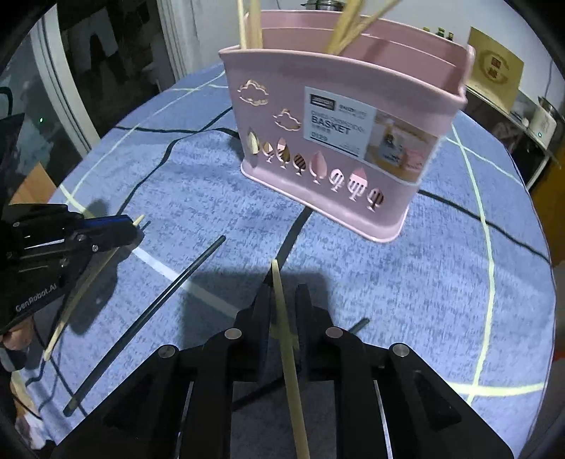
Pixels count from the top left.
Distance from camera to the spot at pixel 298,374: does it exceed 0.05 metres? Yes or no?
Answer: yes
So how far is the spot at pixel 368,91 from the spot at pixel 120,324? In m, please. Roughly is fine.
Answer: 0.21
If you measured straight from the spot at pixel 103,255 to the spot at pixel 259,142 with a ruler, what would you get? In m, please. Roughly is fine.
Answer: 0.17
